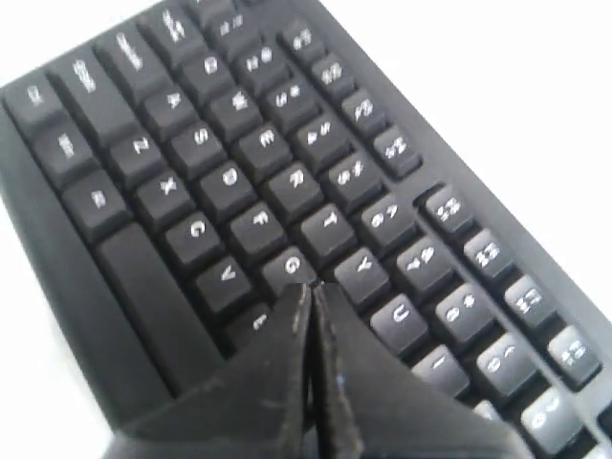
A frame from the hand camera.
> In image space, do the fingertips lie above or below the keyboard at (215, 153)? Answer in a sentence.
The fingertips appear below the keyboard at (215, 153) in the picture.
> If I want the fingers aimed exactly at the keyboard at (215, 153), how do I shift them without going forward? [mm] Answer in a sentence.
It needs 32 millimetres to the left and 35 millimetres up.
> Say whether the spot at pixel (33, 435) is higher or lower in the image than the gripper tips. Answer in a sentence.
The spot at pixel (33, 435) is lower in the image.
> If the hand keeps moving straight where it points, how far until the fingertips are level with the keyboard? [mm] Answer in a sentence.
The keyboard is 63 millimetres ahead.
